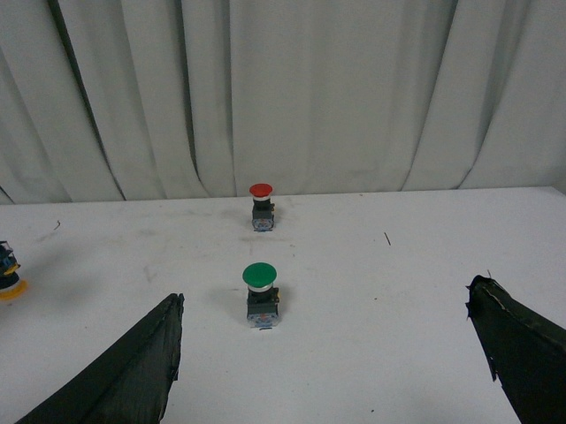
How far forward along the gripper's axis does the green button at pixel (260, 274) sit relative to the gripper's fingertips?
232 millimetres.
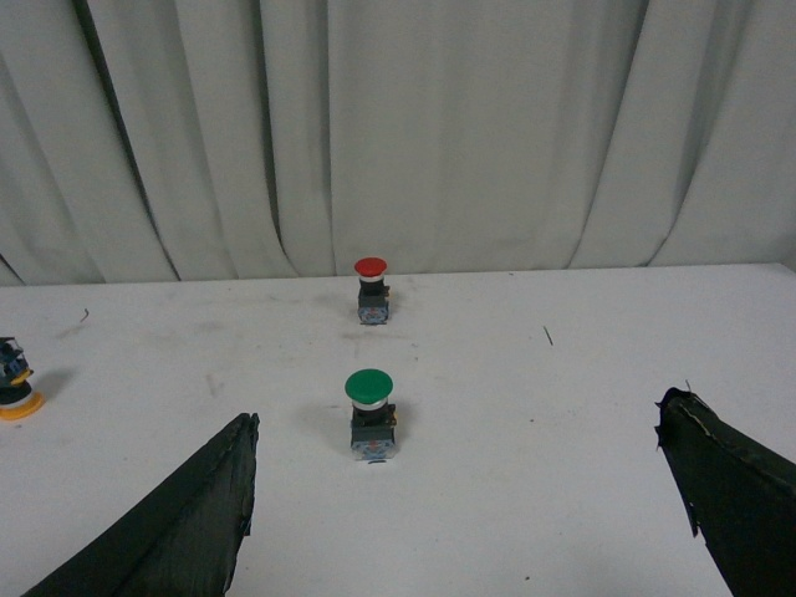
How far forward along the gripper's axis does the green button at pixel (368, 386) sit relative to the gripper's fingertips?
232 millimetres.
